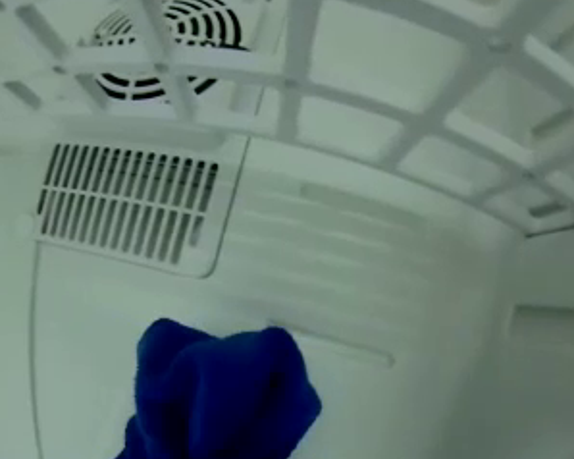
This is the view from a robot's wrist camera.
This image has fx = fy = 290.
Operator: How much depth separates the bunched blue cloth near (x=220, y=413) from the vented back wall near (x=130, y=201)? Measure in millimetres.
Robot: Depth-wise, the vented back wall near (x=130, y=201) exceeds the bunched blue cloth near (x=220, y=413) by 43 millimeters.
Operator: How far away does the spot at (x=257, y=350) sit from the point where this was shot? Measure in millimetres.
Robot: The camera sees the spot at (x=257, y=350) at a depth of 91 millimeters.
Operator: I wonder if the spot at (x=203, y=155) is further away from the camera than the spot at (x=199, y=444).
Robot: Yes.
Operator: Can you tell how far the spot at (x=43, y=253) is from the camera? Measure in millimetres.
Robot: The z-distance from the camera to the spot at (x=43, y=253) is 112 millimeters.
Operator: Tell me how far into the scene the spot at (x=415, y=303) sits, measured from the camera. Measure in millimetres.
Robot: The image puts the spot at (x=415, y=303) at a depth of 120 millimeters.
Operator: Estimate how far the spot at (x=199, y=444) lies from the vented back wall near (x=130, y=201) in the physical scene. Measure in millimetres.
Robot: The vented back wall near (x=130, y=201) and the spot at (x=199, y=444) are 106 millimeters apart.
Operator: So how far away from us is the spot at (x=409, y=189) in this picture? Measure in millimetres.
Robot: The distance from the camera to the spot at (x=409, y=189) comes out to 131 millimeters.
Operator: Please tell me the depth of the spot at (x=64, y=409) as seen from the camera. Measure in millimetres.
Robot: In this image, the depth of the spot at (x=64, y=409) is roughly 94 millimeters.
